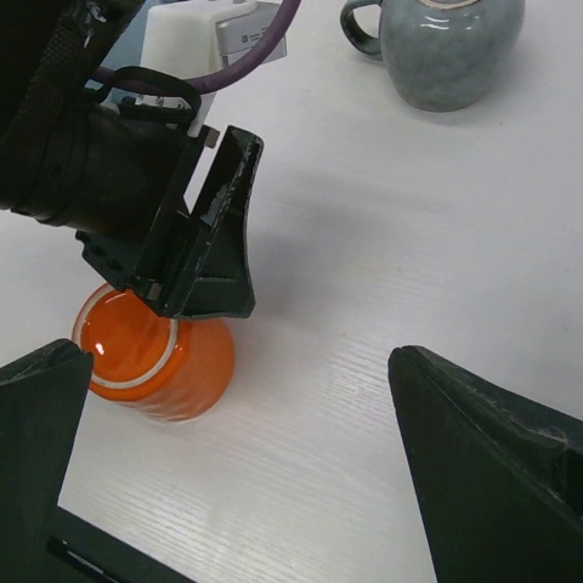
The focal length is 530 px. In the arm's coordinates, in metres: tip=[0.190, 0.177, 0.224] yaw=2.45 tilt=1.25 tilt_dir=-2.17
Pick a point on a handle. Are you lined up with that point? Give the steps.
Handle: pixel (366, 43)
Going straight down, the gripper lands at: (336, 430)
Offset right in the image ≈ 0.044 m
Offset up in the image ≈ 0.303 m
Image right, in the arm's axes = (cos(yaw), sin(yaw)) = (cos(2.45), sin(2.45)) = (-0.770, 0.638)
Image up, in the arm's axes = (-sin(yaw), cos(yaw)) = (-0.638, -0.770)
Move = offset right × image right + offset up × image up = 0.044 × (-0.770, 0.638) + 0.303 × (-0.638, -0.770) = (-0.227, -0.205) m
New position = tip + move = (0.190, 0.177) + (-0.227, -0.205) = (-0.037, -0.028) m
Distance to move = √((-0.227)² + (-0.205)²) = 0.306 m
Lined up (within 0.02 m)? 0.306 ≥ 0.02, so no
